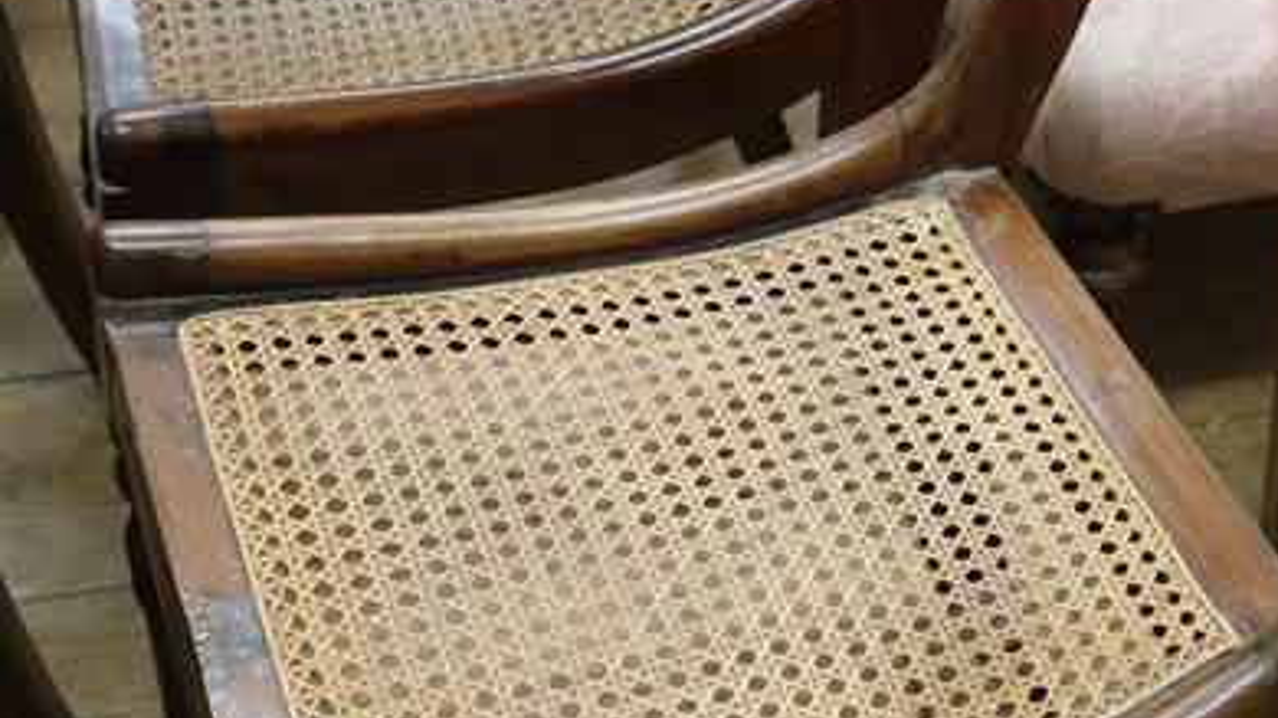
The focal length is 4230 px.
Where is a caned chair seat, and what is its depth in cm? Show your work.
Position in the image: (683, 562)
Opposite edges: (191, 591), (1214, 483)
Apparent span = sqrt((1214 - 191)^2 + (591 - 483)^2) = 1029 px
Real span ≈ 46.5 cm
Depth = focal length * real span / apparent span = 4230 * 46.5 / 1029 = 191.2 cm
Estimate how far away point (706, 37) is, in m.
2.21
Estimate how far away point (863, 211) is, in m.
2.11
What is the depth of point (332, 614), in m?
1.87
